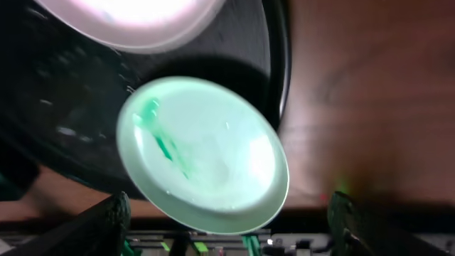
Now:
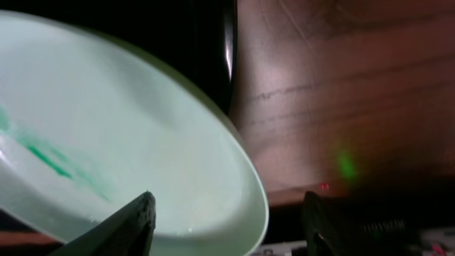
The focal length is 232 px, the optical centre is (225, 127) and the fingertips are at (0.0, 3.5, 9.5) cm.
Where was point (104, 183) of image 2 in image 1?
[191, 166]
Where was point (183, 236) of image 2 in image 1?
[226, 212]
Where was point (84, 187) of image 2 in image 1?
[176, 167]
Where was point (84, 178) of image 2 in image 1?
[180, 161]
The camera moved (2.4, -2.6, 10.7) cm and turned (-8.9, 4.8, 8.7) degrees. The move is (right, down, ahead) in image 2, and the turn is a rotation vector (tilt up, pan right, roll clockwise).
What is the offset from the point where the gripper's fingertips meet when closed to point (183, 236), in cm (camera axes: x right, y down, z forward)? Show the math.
In image 1: (226, 212)
Lens distortion: small
Corrected for the turn = (226, 212) rotated by (8.9, -4.8, -8.7) degrees = (217, 174)
Parallax in y = 174 - 236 = -62 px
Pixels from centre = 174 - 127 = 47 px
Depth = (focal length * move down - pixels from centre * move ahead) / parallax = (232 * (-2.6) - 47 * 10.7) / (-62) = (-603.2 - 502.9) / (-62) = -1106.1 / (-62) = 17.8 cm
Right of the camera = (x - centre x) * depth / focal length = (183 - 225) * 17.8 / 232 = -3.2 cm
Down from the camera = (y - centre y) * depth / focal length = (236 - 127) * 17.8 / 232 = 8.4 cm
Offset = (right, down, depth) - fingertips = (-3.2, 8.4, 17.8) - (0.0, 3.5, 9.5) = (-3.2, 4.9, 8.3) cm
Is that point where the fingertips would close? no
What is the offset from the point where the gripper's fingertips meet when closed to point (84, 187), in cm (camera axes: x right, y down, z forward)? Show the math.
In image 1: (176, 167)
Lens distortion: small
Corrected for the turn = (176, 167) rotated by (8.9, -4.8, -8.7) degrees = (160, 140)
Parallax in x = 160 - 84 = 76 px
Pixels from centre = 160 - 225 = -65 px
Depth = (focal length * move right - pixels from centre * move ahead) / parallax = (232 * 2.4 - (-65) * 10.7) / 76 = (556.8 - (-695.5)) / 76 = 1252.3 / 76 = 16.5 cm
Right of the camera = (x - centre x) * depth / focal length = (84 - 225) * 16.5 / 232 = -10.0 cm
Down from the camera = (y - centre y) * depth / focal length = (187 - 127) * 16.5 / 232 = 4.3 cm
Offset = (right, down, depth) - fingertips = (-10.0, 4.3, 16.5) - (0.0, 3.5, 9.5) = (-10.0, 0.8, 7.0) cm
Is that point where the fingertips would close? no
